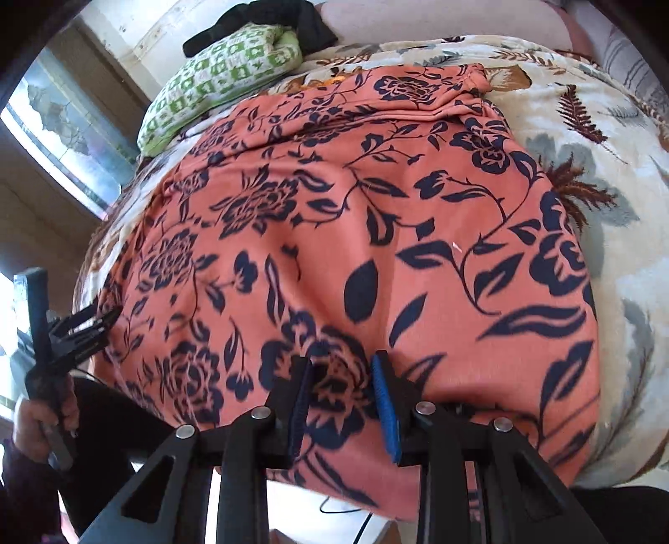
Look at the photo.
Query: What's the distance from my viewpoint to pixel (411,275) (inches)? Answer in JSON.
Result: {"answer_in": 5.0}
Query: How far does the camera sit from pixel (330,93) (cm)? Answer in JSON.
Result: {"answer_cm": 25.9}
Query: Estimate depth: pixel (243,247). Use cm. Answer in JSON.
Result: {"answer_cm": 17.5}
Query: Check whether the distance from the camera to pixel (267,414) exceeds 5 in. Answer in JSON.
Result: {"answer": false}
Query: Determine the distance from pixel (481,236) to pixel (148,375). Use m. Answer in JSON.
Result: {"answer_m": 0.272}
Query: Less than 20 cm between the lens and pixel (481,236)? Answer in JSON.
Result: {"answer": true}
